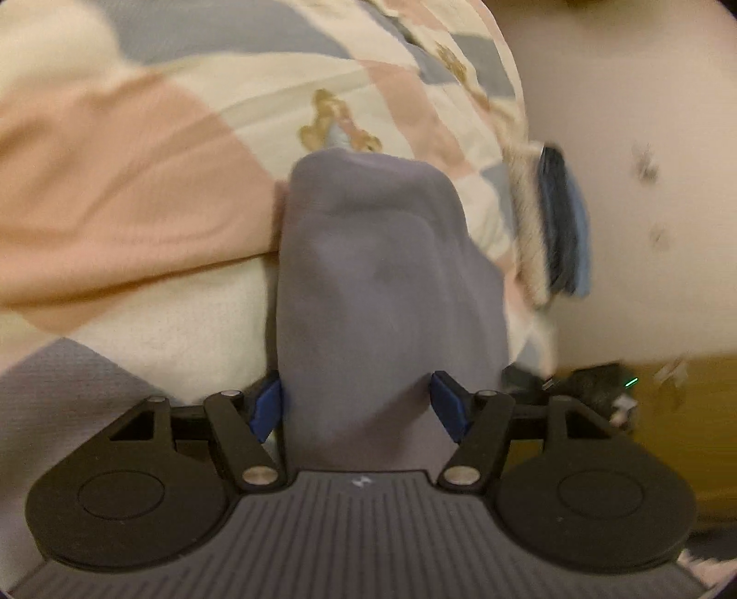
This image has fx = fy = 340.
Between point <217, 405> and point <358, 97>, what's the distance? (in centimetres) 19.3
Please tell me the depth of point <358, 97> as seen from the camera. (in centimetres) 19.5
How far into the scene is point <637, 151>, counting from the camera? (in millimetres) 1086
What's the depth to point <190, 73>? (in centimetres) 11.3
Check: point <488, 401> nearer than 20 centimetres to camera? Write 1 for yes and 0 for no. 1
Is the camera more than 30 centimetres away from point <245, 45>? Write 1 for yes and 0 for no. 0
